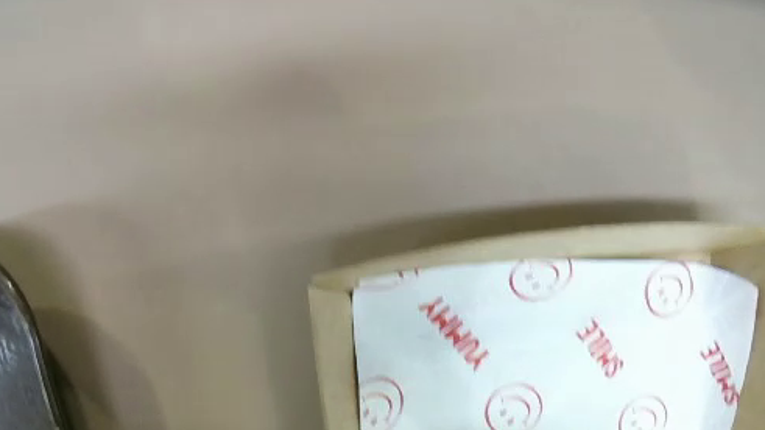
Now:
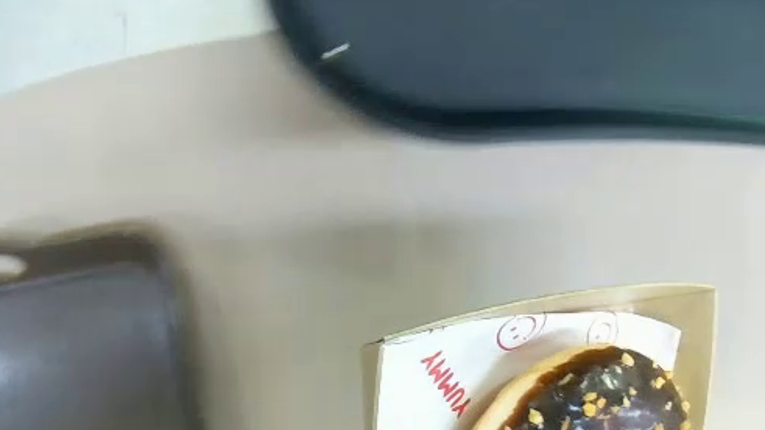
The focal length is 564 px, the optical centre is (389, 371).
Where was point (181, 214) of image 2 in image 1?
[57, 214]
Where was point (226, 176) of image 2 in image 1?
[131, 135]
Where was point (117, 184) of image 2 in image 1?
out of view
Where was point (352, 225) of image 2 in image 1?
[386, 220]
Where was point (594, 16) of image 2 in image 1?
out of view
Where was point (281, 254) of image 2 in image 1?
[242, 285]
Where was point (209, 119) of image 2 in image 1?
[101, 31]
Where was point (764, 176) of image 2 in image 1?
out of view
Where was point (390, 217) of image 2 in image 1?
[463, 203]
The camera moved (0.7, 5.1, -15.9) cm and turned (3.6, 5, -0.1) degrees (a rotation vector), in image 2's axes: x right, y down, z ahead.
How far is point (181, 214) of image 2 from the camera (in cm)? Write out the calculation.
Same point in image 1: (57, 214)
Lens distortion: too large to triangulate
Estimated depth: about 29.6 cm
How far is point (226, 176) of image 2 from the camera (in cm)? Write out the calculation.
Same point in image 1: (131, 135)
Lens distortion: too large to triangulate
Estimated depth: about 29.4 cm
